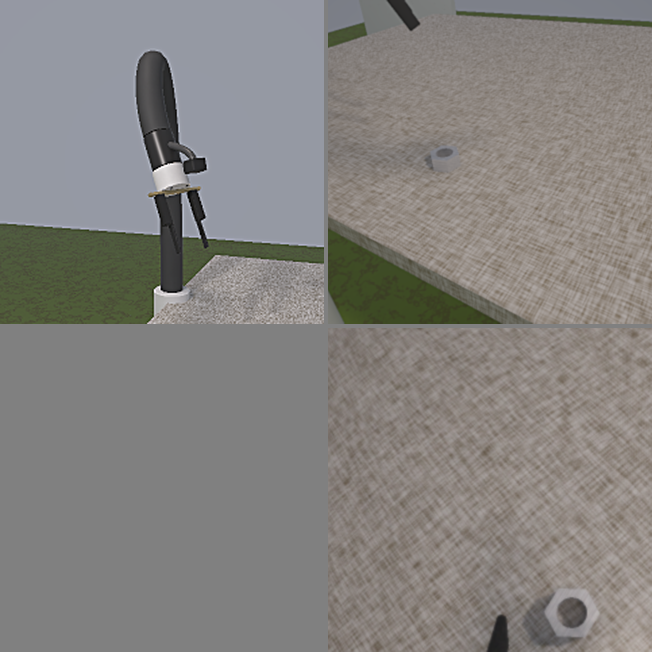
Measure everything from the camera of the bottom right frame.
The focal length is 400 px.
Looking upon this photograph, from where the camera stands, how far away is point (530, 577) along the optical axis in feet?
1.098

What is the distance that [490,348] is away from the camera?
1.409 feet

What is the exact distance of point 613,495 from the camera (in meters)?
0.343

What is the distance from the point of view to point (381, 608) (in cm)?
35.5

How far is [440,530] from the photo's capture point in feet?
1.205

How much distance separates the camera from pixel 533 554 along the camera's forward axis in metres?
0.341

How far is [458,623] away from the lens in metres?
0.335

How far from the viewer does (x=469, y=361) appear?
16.89 inches
